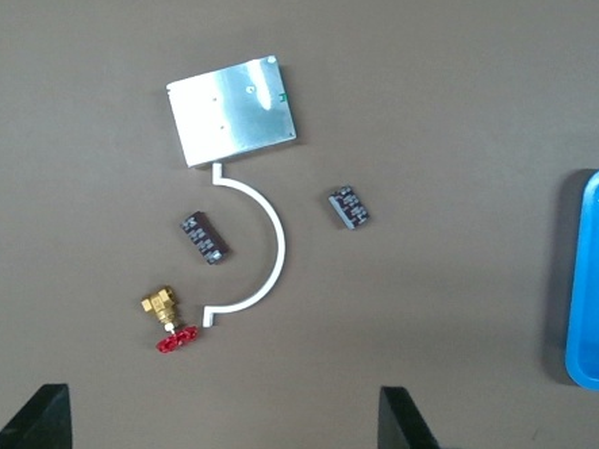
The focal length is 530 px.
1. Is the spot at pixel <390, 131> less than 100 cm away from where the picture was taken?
yes
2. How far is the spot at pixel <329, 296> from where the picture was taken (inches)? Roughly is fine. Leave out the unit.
26
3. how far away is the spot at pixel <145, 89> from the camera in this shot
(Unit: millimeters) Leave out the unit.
629
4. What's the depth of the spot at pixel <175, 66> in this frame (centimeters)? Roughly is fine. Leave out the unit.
63
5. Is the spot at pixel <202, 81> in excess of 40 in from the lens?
no
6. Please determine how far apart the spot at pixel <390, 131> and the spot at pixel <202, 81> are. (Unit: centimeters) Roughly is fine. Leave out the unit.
23
